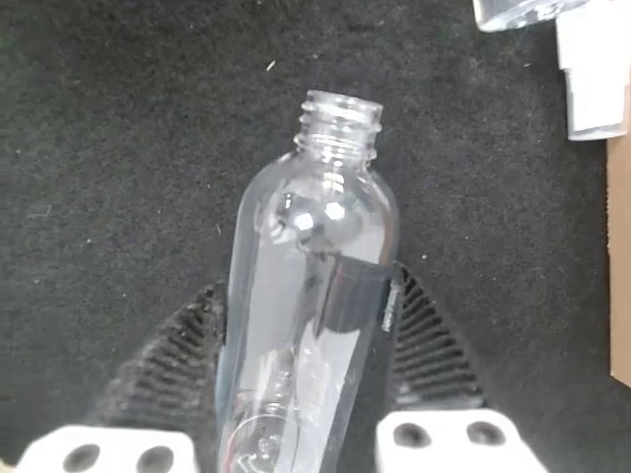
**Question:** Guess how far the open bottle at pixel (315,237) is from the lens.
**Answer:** 13.2 cm

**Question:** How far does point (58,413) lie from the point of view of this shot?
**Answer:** 14.6 cm

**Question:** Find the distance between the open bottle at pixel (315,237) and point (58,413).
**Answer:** 10.2 cm

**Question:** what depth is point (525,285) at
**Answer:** 16.2 cm

